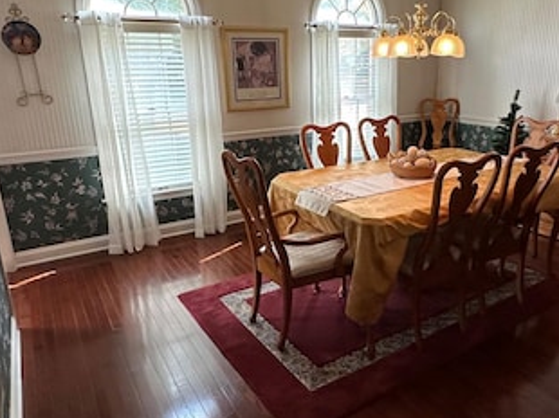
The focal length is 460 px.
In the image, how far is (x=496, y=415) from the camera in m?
1.94

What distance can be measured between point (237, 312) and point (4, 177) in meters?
2.00

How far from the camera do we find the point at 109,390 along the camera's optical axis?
7.58 ft

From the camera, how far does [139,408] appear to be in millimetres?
2176

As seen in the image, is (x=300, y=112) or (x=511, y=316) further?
(x=300, y=112)

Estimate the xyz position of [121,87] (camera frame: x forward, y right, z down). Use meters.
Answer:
(3.65, -1.17, -0.93)

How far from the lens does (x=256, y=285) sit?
268cm

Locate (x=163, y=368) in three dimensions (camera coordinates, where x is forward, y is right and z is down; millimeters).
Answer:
(2435, -565, 801)

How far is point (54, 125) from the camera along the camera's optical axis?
3.60 metres

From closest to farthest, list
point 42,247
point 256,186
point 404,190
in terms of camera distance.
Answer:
1. point 256,186
2. point 404,190
3. point 42,247

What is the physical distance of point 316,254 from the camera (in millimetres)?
2483

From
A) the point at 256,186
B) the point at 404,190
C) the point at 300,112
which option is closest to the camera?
the point at 256,186

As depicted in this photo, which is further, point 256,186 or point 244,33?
point 244,33

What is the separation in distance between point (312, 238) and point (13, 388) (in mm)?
1501

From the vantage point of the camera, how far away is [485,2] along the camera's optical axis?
4.45 meters

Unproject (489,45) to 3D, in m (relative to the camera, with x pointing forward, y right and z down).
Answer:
(4.49, 2.17, -1.68)

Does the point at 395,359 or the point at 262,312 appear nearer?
the point at 395,359

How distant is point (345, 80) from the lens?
182 inches

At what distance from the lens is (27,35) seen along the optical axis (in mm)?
3336

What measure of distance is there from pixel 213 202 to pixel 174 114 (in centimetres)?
83

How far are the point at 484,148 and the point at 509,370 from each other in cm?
309

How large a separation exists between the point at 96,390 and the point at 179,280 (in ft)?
3.82

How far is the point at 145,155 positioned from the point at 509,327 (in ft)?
9.65
